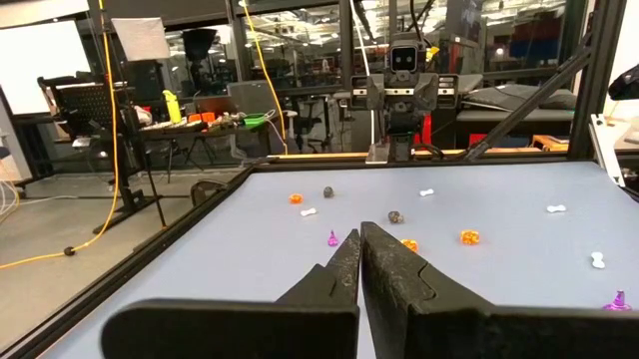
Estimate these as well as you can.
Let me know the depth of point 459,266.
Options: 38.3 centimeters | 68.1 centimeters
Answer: 38.3 centimeters
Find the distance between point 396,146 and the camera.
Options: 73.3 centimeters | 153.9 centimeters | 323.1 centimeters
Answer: 73.3 centimeters
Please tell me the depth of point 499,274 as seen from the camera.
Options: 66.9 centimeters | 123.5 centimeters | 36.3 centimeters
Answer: 36.3 centimeters
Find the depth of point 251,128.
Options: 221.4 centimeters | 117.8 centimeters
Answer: 221.4 centimeters
